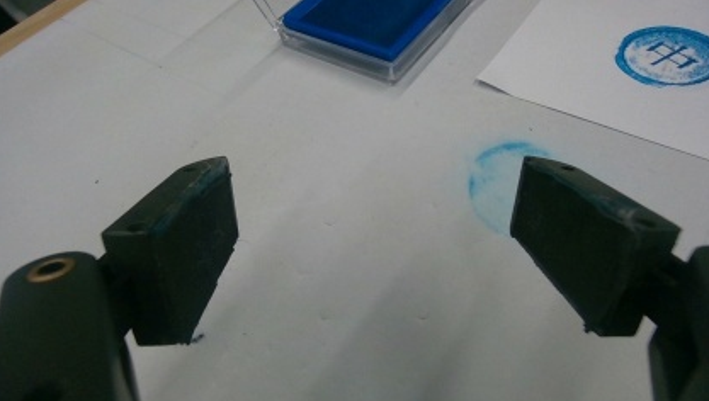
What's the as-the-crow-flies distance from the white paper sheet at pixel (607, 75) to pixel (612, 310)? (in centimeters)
Looks like 15.1 cm.
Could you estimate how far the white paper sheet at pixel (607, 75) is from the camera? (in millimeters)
The camera is 177 mm from the white paper sheet at pixel (607, 75).
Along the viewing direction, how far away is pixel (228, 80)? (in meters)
Its depth is about 0.230 m.
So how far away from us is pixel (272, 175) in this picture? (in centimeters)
Depth: 18.2 cm.
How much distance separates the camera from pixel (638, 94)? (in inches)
Somewhere near 6.6 in.
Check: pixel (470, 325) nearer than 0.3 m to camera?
Yes.
